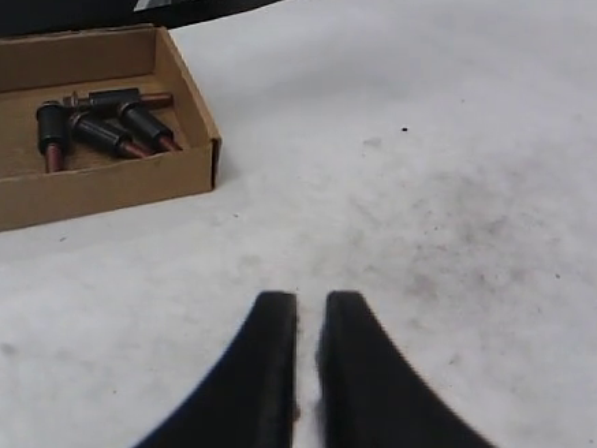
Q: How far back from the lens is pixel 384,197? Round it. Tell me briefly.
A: Approximately 43cm.
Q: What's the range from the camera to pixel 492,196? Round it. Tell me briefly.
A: 44cm.
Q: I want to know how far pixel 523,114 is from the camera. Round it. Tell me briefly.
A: About 52cm from the camera.
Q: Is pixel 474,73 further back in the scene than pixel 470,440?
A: Yes.
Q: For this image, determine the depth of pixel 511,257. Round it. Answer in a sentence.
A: Pixel 511,257 sits about 40cm away.
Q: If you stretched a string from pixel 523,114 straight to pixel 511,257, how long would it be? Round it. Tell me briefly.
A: Just about 17cm.
